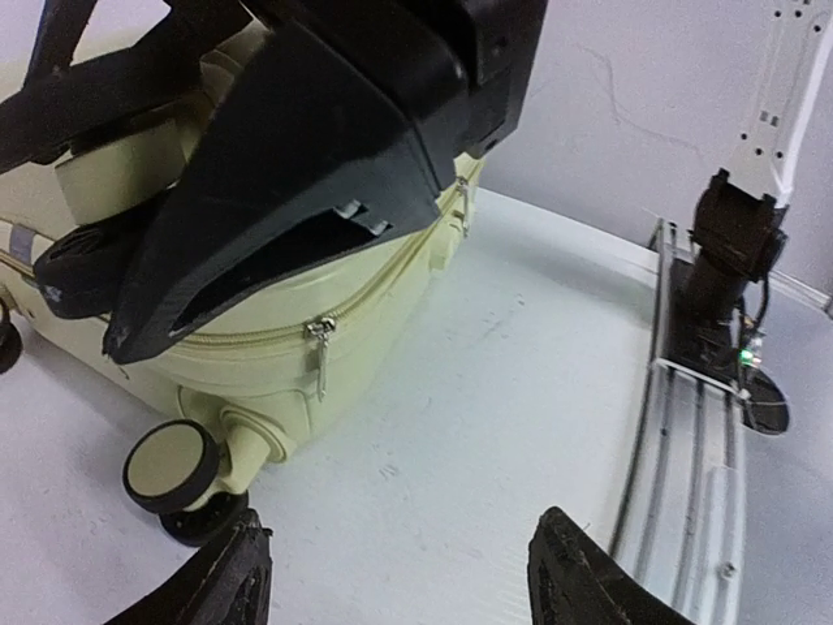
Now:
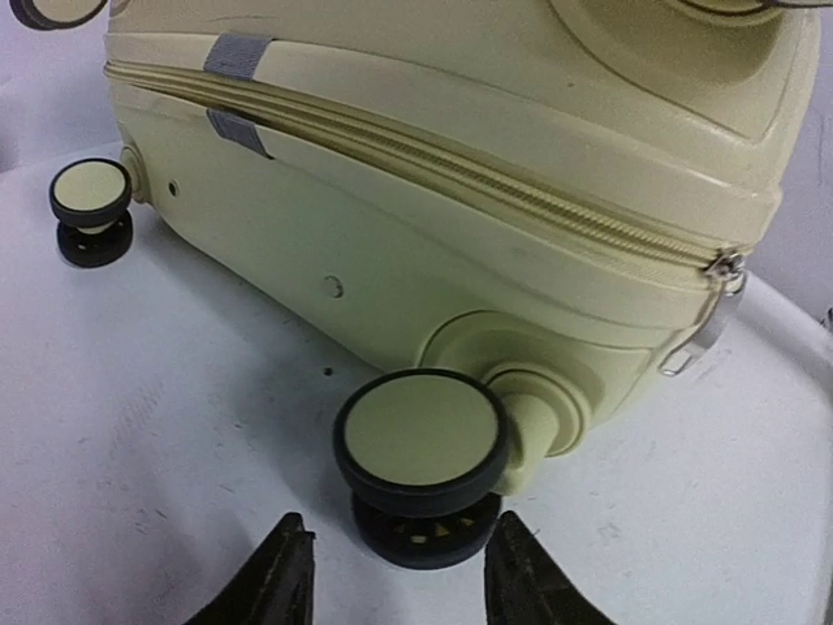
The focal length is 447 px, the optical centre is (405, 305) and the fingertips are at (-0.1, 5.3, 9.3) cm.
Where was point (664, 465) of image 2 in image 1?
[440, 413]
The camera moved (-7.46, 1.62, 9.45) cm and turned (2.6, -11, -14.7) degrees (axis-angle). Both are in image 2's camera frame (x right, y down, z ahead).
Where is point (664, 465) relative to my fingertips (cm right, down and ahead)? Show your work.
In image 1: (440, 413)
Lens distortion: too large to triangulate
Depth ≈ 19.1 cm
Right of the camera ≈ 13.2 cm
Down from the camera ≈ 8.1 cm
Offset = (right, down, depth) − fingertips = (13.2, 8.1, 19.1) − (-0.1, 5.3, 9.3) = (13.3, 2.8, 9.8) cm
Is that point where the fingertips would close? no
